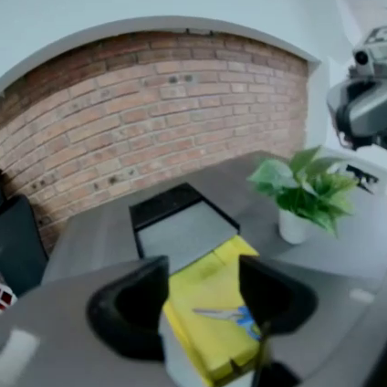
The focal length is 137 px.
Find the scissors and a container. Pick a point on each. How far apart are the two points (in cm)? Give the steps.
Scissors: at (229, 316), depth ~ 17.0 cm
Container: at (179, 228), depth ~ 30.5 cm
Difference across the image ~ 14.7 cm
Depth difference = 30.5 - 17.0 = 13.5 cm
Distance = sqrt(difference across the image**2 + depth difference**2) = sqrt(14.7**2 + 13.5**2) = 20.0 cm
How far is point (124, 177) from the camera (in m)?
0.584
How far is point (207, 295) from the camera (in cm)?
21.7
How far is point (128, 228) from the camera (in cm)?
41.9
